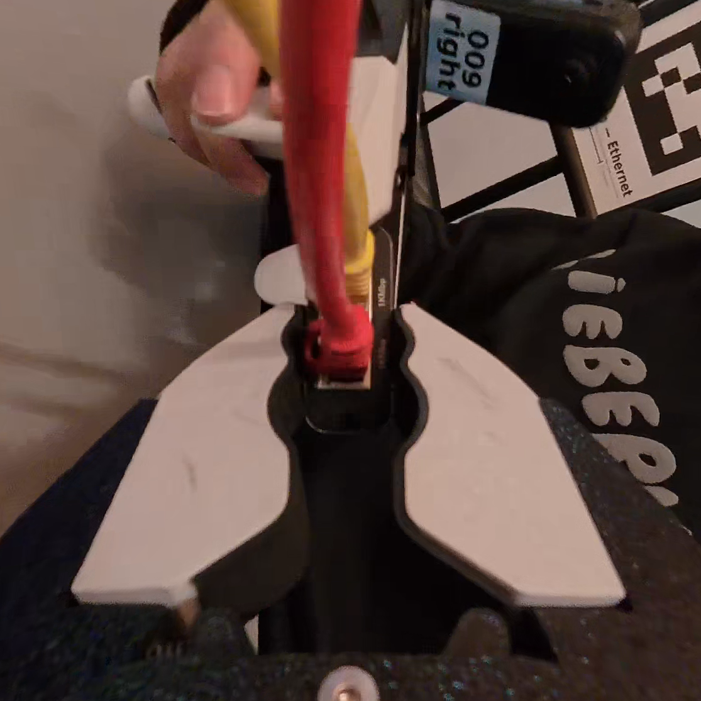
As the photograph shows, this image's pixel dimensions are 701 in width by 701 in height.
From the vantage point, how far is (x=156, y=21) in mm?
328

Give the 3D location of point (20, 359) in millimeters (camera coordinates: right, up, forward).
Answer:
(-131, -4, 202)

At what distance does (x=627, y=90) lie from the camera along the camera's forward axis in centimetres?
63.3

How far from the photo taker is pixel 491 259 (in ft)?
1.41

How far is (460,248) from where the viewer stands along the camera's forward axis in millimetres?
434

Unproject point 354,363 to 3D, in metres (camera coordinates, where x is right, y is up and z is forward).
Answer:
(0.001, -0.003, 0.112)

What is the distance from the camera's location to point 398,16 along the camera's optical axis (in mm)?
140

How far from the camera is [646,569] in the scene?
65mm

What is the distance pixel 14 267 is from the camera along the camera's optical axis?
8.25 inches

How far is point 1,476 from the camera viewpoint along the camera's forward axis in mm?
185

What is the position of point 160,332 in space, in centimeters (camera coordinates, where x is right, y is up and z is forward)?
(-9.8, 0.9, 26.3)

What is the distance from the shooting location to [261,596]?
0.233 feet
